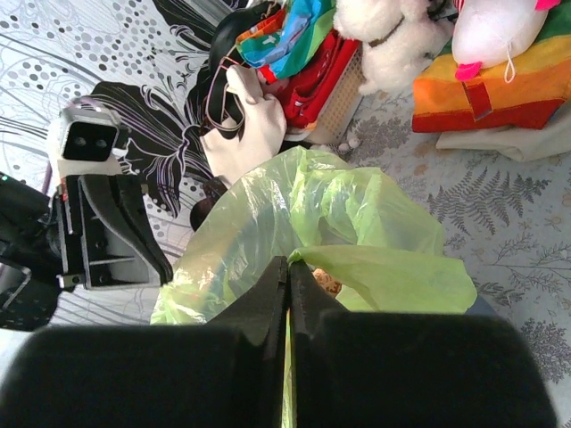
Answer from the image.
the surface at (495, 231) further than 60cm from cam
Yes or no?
No.

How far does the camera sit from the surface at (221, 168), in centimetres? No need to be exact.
About 87cm.

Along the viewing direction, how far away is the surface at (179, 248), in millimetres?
About 914mm.

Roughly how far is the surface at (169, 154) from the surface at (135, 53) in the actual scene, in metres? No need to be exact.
About 0.24m.

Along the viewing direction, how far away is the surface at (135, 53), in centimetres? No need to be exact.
About 80cm.

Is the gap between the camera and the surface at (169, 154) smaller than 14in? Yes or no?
No.

